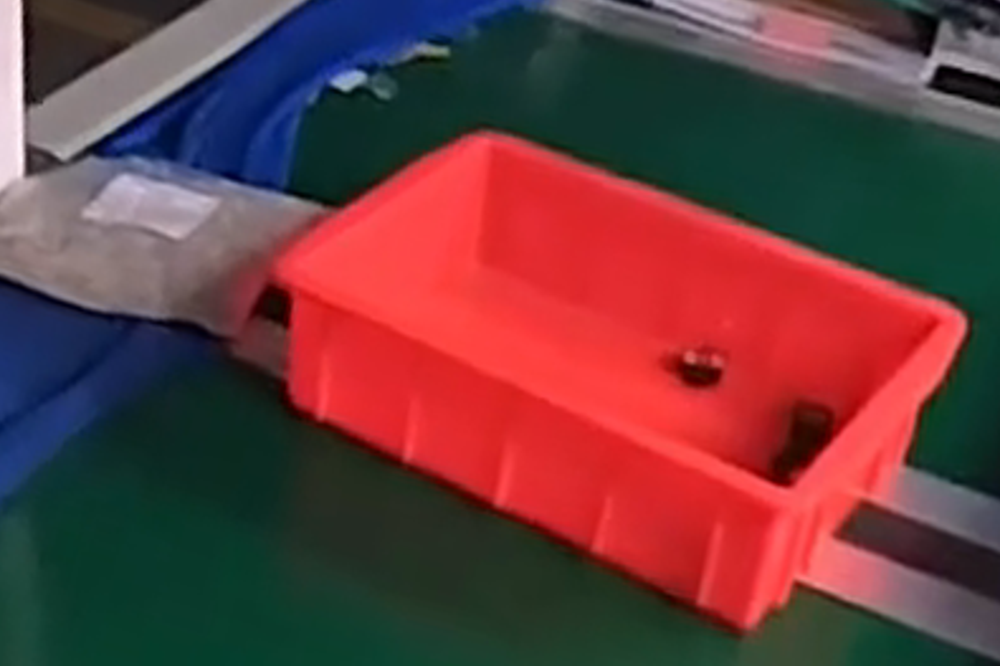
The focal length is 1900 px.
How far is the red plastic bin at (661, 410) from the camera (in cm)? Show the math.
Endpoints: (322, 219), (879, 493)
Real size: about 32.5 cm
Apparent size = sqrt((879 - 322)^2 + (493 - 219)^2) = 621 px
Depth = focal length * real size / apparent size = 1900 * 32.5 / 621 = 99.4 cm
